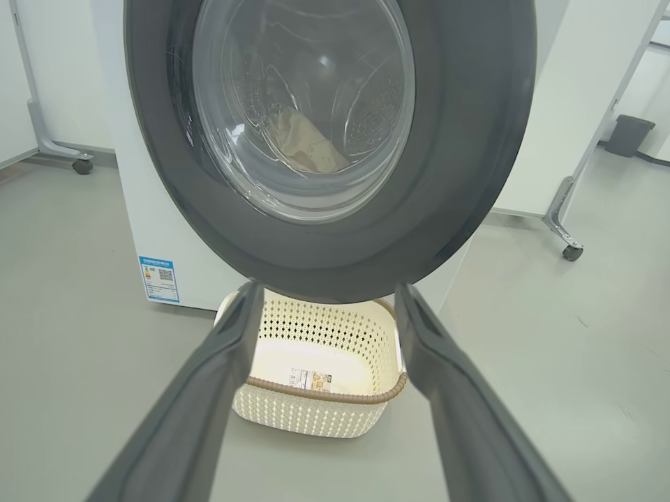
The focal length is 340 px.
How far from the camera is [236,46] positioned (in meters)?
0.447

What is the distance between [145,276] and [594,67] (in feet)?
4.447

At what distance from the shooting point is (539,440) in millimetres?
573

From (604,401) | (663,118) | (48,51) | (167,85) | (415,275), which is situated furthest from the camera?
(663,118)

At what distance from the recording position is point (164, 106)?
454mm

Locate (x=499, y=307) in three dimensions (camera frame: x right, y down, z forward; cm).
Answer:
(43.0, 14.8, 89.5)

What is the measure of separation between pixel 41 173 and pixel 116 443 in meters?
1.122

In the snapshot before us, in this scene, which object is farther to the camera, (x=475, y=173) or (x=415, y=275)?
(x=415, y=275)

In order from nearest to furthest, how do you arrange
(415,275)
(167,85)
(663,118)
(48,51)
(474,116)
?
1. (474,116)
2. (415,275)
3. (167,85)
4. (48,51)
5. (663,118)

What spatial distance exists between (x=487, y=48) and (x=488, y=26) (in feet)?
0.047

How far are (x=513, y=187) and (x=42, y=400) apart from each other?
54.50 inches

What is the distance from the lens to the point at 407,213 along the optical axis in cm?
34.4

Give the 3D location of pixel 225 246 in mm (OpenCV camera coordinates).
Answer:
(-161, -6, 500)

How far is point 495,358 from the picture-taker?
2.432 ft

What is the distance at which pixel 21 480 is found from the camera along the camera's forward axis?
429 mm

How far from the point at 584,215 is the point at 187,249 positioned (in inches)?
67.51

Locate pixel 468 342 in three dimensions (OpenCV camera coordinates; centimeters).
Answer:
(29.9, 20.6, 76.7)

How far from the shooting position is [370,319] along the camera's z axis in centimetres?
63.7

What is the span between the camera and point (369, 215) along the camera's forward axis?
0.379 meters

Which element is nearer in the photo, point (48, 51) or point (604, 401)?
point (604, 401)

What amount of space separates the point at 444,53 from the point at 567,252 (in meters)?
1.163

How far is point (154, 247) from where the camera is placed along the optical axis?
0.616 m

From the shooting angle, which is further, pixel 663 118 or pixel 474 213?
pixel 663 118
